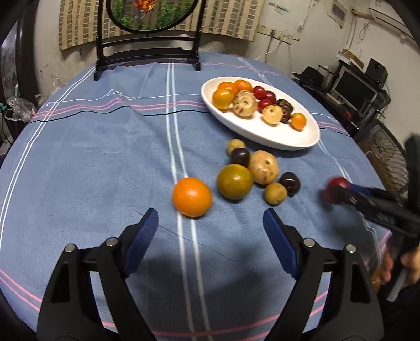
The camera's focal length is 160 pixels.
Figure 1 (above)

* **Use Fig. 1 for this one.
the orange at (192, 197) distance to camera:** 0.142 m
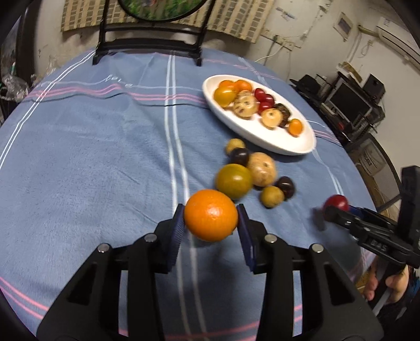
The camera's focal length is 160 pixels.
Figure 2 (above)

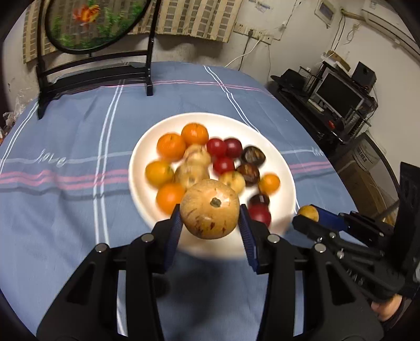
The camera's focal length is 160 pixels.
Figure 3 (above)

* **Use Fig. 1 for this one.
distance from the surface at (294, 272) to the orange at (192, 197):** 0.104 m
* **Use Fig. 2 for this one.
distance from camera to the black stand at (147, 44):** 0.389 m
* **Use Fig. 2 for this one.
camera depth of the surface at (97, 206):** 0.125 m
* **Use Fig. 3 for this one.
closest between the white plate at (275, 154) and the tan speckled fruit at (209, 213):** the tan speckled fruit
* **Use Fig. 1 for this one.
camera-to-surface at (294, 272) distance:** 0.059 m
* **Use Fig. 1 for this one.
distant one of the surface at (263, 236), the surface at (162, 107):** the surface at (162, 107)
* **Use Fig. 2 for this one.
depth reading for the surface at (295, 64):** 1.095 m
